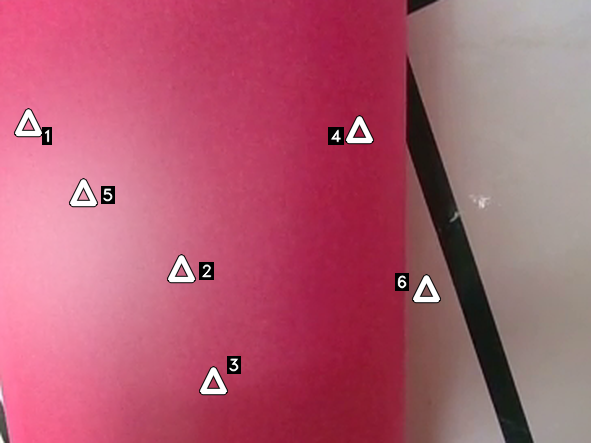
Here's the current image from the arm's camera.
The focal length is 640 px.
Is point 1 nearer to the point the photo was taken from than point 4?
no

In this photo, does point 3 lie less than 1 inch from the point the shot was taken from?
no

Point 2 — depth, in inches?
3.7 inches

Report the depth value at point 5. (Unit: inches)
4.3 inches

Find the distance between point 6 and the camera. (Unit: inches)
3.5 inches

